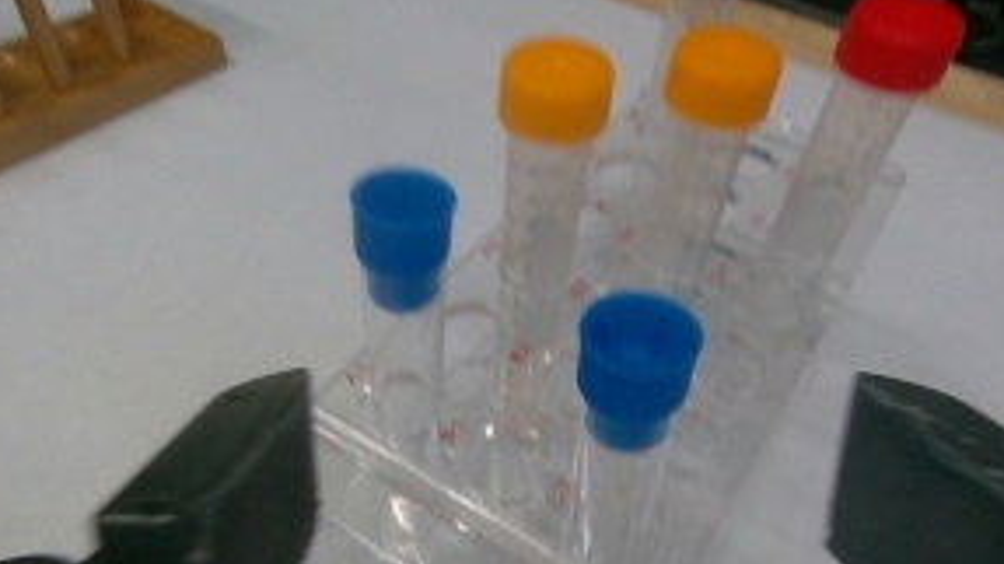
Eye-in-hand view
1. Edge to edge, how wide is the blue cap at pixel (404, 197), in inches?
0.6 in
2. What would a ruler say the blue cap at pixel (404, 197) is, lengthwise, in inches?
0.9 in
3. Please give distance of the red cap at pixel (904, 26) from the blue cap at pixel (404, 197). (in inches)
3.9 in
